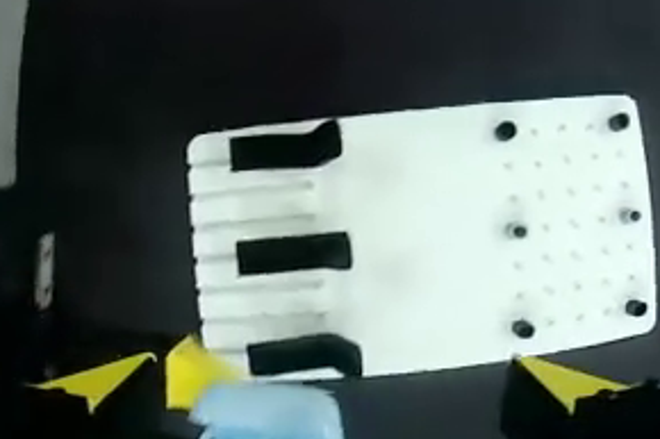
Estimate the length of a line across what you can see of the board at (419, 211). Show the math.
Real size ≈ 16.0 cm
Endpoints: (410, 109), (435, 370)
Size in the image = √((435 - 410)² + (370 - 109)²) = 262 px
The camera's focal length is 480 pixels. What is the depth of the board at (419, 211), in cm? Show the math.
Depth = focal length × real size / size in the image = 480 × 16.0 / 262 = 29.3 cm
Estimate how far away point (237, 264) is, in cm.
26.8
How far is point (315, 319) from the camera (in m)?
0.286
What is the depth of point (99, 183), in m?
0.310
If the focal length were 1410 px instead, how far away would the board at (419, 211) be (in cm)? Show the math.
Depth = focal length × real size / size in the image = 1410 × 16.0 / 262 = 86.1 cm
